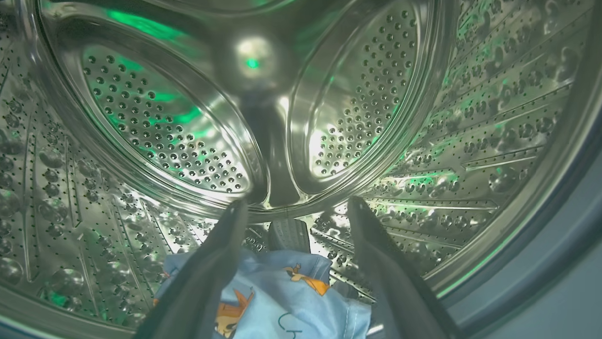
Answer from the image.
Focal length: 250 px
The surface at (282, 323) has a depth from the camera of 16.5 centimetres.
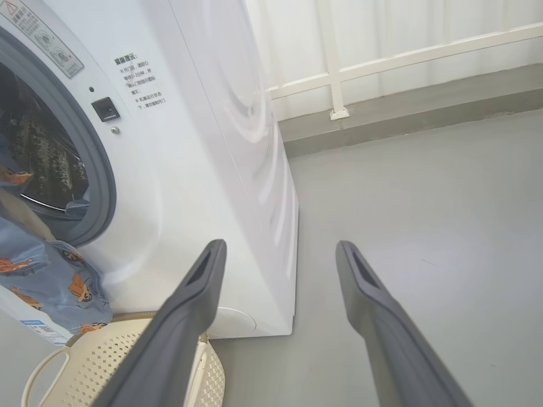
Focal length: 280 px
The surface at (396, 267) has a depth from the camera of 58.4 centimetres.
